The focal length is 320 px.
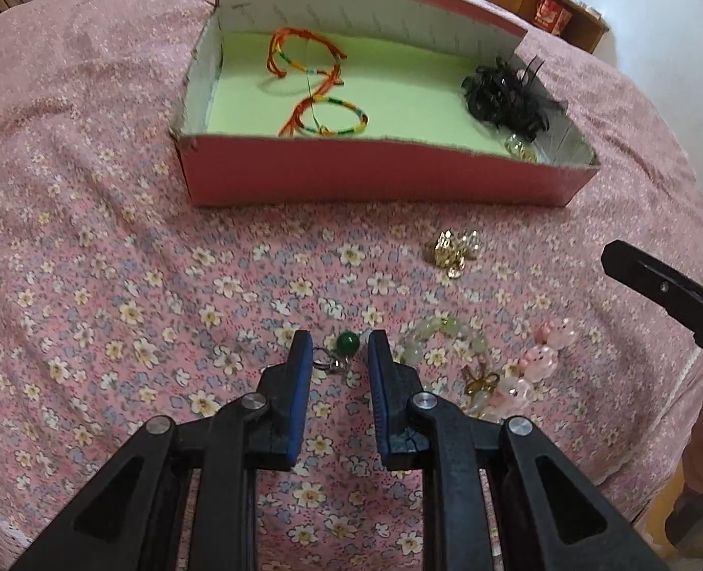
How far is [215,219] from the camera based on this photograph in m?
0.14

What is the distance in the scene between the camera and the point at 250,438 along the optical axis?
2.72 inches

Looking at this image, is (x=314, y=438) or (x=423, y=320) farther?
(x=423, y=320)

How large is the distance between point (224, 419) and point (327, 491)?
60 mm

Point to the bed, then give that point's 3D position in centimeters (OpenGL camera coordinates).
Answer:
[87, 265], at (-12.4, 0.7, -11.0)

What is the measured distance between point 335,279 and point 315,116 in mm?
111

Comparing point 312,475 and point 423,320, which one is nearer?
point 312,475

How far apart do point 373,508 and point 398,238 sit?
0.12 m

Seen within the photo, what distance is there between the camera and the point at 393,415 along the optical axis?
0.257ft

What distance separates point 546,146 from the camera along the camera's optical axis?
22.3 cm

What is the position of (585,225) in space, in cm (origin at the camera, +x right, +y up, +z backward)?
(18.9, 4.4, -19.9)

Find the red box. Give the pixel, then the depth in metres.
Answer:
[384,178], 0.141 metres

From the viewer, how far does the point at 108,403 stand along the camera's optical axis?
0.296ft

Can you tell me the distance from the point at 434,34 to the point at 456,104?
69 millimetres

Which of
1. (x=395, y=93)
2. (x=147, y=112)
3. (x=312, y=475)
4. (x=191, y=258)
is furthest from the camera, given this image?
(x=395, y=93)

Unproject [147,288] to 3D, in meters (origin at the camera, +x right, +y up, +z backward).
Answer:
(-0.088, -0.003, -0.116)

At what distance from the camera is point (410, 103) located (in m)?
0.21

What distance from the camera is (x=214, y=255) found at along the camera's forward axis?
0.13m

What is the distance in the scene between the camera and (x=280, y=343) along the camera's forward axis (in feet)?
0.40
